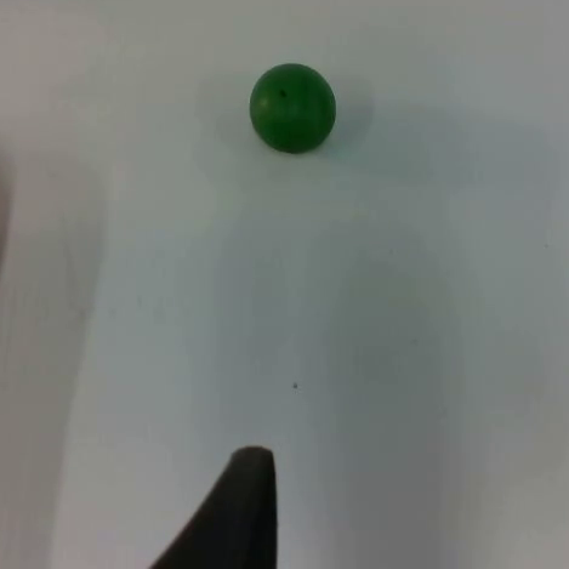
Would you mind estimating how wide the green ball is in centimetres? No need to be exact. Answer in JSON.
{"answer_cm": 4}

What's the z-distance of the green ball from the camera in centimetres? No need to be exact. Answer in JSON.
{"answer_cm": 36}

